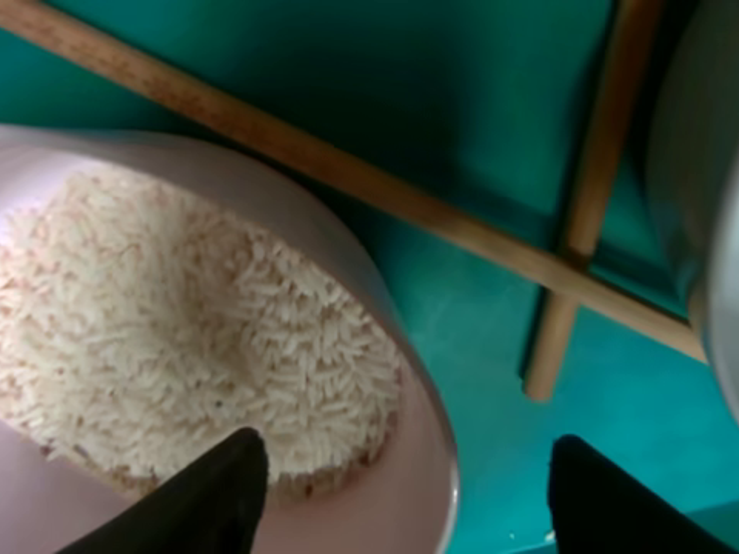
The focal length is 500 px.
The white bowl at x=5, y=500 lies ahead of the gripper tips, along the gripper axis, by 10 millimetres.
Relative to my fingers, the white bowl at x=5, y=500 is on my left.
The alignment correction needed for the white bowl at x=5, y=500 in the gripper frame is 93 millimetres left and 25 millimetres down.
